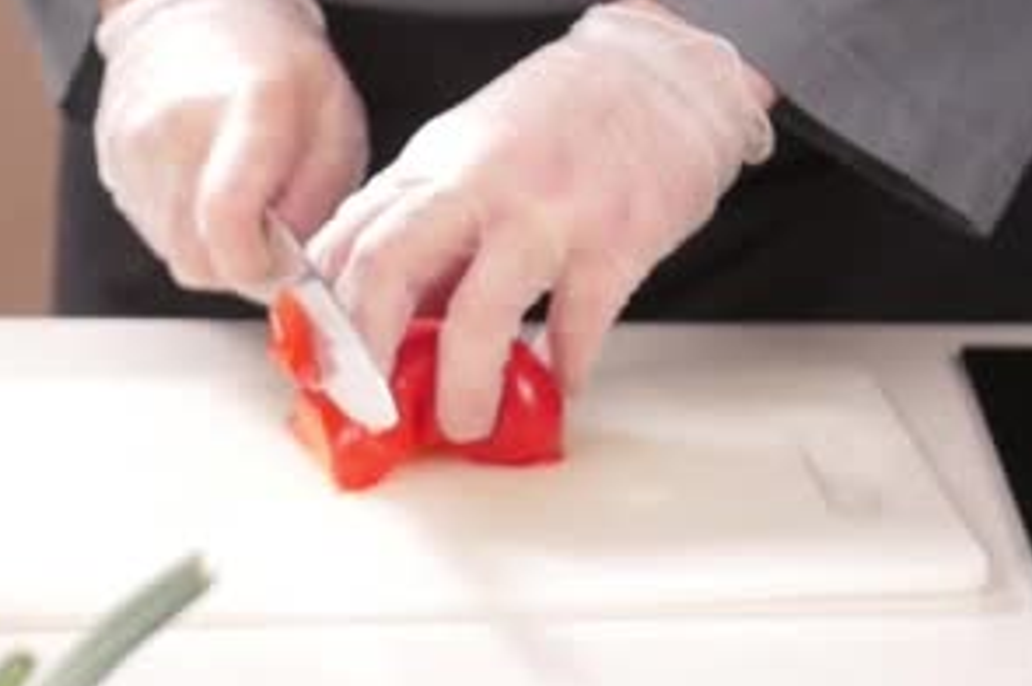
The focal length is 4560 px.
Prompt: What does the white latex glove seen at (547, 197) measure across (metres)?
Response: 0.089

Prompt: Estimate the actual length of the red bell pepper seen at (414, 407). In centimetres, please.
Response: 9.8

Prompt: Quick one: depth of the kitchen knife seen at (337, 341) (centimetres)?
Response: 153.3

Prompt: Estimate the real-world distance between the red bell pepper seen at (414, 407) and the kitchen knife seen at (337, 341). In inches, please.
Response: 1.9

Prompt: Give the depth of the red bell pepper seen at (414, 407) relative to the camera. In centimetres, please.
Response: 156.9

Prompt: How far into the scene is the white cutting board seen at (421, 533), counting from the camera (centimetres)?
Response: 149.5

